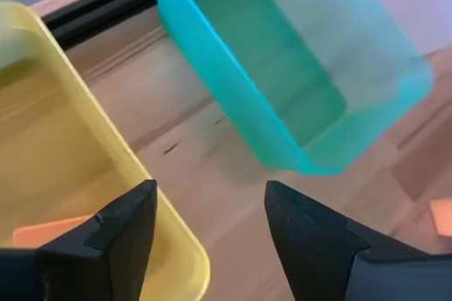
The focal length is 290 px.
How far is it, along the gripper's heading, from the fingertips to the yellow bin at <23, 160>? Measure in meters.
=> ~0.08 meters.
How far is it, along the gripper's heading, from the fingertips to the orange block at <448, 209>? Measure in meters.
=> ~0.11 meters.
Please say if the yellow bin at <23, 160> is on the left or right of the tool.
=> Left.
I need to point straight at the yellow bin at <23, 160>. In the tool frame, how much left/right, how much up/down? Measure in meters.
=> Left by 0.12 meters; down by 0.02 meters.
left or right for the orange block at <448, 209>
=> Right.
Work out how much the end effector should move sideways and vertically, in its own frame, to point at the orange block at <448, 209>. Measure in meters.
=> Right by 0.21 meters; down by 0.08 meters.
